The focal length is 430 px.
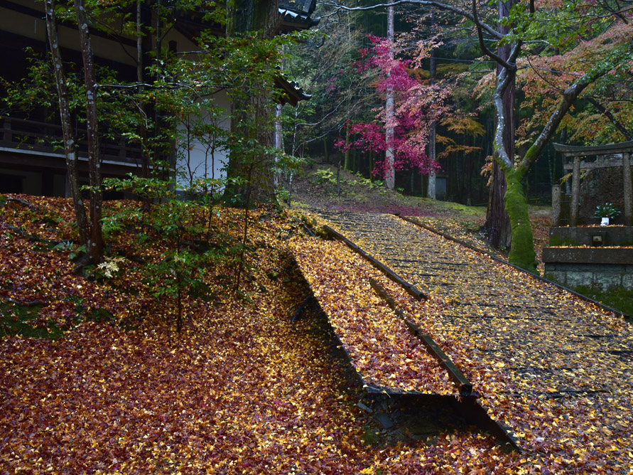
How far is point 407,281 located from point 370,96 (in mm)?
15806

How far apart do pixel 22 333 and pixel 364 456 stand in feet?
12.6

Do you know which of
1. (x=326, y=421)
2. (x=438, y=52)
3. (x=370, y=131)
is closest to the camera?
(x=326, y=421)

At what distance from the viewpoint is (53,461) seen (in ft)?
11.0

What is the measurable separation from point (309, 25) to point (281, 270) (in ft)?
22.6

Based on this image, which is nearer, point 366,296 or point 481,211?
point 366,296

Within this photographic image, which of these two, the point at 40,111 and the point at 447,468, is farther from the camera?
the point at 40,111

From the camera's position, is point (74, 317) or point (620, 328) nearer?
point (74, 317)

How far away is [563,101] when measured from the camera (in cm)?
942

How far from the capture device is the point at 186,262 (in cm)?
528

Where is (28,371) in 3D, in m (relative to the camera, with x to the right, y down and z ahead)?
(-2.87, 1.33, 4.22)

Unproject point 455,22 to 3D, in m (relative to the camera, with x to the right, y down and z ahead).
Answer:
(7.19, -11.18, 22.42)

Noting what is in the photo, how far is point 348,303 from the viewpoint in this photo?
5969mm

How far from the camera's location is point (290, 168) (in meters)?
7.30

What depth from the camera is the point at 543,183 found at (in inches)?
1036

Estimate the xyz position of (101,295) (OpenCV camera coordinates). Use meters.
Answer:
(-2.82, 0.76, 5.59)

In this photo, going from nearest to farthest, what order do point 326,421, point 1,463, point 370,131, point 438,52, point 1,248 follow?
point 1,463, point 326,421, point 1,248, point 370,131, point 438,52

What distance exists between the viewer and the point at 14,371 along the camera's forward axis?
13.6 ft

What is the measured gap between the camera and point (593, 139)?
54.1ft

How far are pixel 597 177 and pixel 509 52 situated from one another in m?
5.49

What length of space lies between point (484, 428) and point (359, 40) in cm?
2257

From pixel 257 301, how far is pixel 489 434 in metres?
4.16

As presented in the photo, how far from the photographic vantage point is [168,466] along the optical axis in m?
3.63
